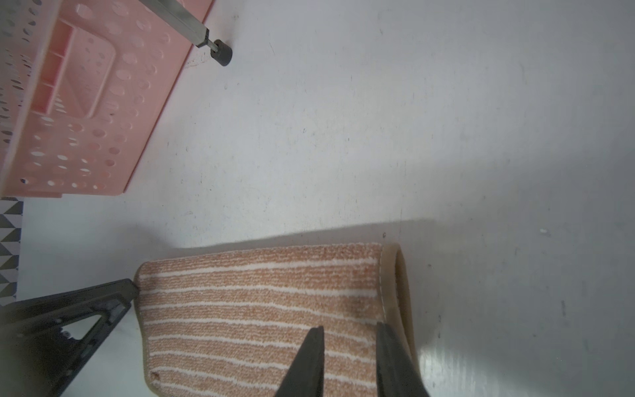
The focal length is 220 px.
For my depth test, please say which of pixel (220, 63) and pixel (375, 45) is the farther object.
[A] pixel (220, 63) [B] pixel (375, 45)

[A]

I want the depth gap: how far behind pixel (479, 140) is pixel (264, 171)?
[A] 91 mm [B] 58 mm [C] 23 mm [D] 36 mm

[B]

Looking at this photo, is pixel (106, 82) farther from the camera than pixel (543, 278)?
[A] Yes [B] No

[A]

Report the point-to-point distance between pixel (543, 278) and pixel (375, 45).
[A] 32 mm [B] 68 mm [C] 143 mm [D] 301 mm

[C]

